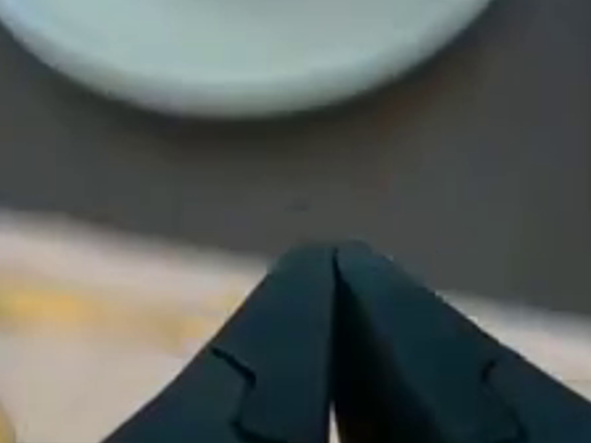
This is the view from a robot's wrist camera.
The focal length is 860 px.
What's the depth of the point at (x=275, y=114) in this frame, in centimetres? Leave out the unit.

30.5

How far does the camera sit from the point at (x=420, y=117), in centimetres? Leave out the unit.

30.2

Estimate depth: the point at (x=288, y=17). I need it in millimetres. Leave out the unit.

296

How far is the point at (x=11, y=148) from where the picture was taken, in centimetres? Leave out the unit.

30.3

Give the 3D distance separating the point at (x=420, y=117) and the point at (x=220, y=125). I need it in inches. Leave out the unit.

2.8

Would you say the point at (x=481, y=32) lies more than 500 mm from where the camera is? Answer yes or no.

no

